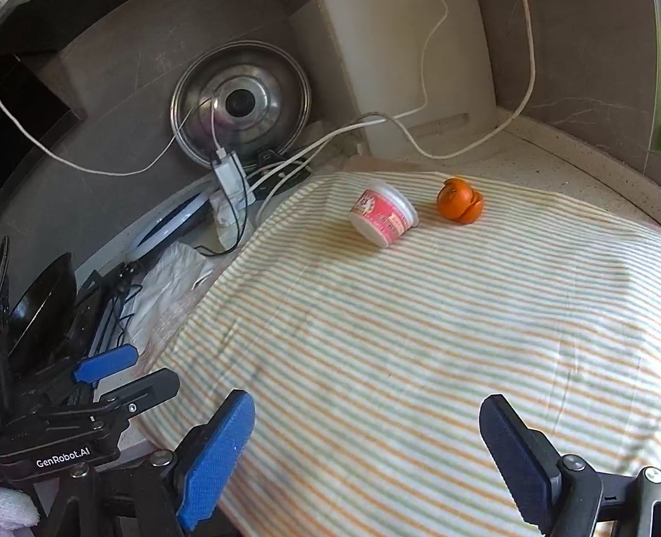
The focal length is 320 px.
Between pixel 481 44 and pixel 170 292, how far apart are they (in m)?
0.68

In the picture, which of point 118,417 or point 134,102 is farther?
point 134,102

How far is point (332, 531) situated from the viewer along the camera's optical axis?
6.31 inches

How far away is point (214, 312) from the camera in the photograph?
37.2 centimetres

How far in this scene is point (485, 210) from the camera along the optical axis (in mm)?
347

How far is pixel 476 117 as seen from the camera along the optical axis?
0.52m

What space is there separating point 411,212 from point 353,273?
0.287ft

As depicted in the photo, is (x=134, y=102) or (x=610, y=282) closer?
(x=610, y=282)

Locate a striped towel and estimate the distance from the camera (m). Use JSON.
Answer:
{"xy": [439, 349], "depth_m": 0.242}

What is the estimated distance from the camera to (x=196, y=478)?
0.214 ft

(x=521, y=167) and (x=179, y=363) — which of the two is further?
(x=521, y=167)

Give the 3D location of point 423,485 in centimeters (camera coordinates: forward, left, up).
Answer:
(16.5, -5.7, -13.9)

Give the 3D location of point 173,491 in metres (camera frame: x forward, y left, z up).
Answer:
(0.060, 0.043, -0.055)

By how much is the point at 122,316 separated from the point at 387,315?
462mm

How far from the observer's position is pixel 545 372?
7.38 inches

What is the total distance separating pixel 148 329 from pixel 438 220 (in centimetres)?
43.0

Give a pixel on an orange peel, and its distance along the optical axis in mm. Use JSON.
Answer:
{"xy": [459, 201], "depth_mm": 322}

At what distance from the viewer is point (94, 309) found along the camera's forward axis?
0.54 m

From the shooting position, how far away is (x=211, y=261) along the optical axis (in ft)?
1.58
